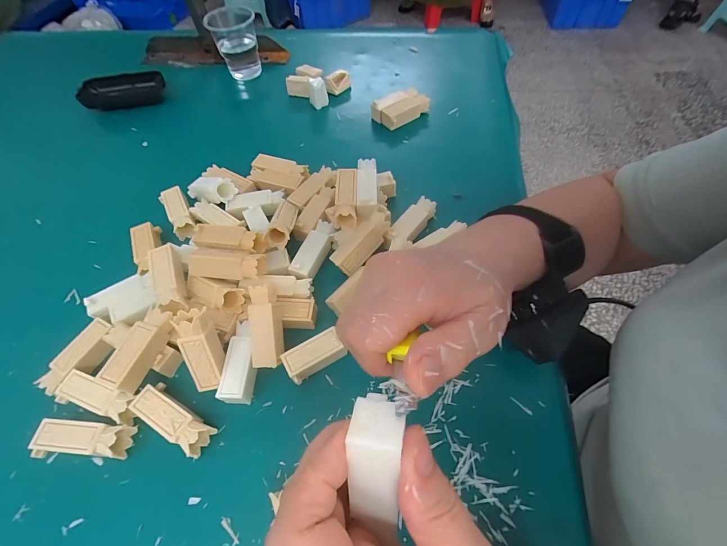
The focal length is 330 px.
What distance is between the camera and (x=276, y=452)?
0.777ft

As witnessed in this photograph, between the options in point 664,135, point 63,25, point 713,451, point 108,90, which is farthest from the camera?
point 63,25

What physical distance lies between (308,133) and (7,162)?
0.388 m

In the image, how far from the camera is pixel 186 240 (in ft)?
1.127

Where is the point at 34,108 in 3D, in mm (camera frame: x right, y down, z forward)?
(-462, -230, 468)

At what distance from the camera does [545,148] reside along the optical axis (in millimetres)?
1390

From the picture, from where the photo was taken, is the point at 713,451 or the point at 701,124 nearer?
the point at 713,451

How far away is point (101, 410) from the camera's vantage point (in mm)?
241

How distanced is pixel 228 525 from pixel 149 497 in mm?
61

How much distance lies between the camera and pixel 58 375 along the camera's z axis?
25.5 centimetres

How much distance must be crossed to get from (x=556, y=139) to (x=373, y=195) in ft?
4.746

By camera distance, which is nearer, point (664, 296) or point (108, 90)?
point (664, 296)

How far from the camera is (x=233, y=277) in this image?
280 millimetres

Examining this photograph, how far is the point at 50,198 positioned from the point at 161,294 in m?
0.261

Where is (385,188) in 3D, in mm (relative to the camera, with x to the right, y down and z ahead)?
(23, -89, 348)

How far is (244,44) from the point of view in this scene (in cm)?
47.9

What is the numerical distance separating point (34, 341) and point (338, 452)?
1.087 feet

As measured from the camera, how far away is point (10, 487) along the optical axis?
9.20 inches

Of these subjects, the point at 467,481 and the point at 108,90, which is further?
the point at 108,90

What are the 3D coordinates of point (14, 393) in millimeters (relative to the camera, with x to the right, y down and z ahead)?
(-281, 97, 269)

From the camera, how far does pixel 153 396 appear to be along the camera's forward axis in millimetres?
243

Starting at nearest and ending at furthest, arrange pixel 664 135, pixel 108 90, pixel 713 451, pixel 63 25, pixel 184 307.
1. pixel 713 451
2. pixel 184 307
3. pixel 108 90
4. pixel 664 135
5. pixel 63 25

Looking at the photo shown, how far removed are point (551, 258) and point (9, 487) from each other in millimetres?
408
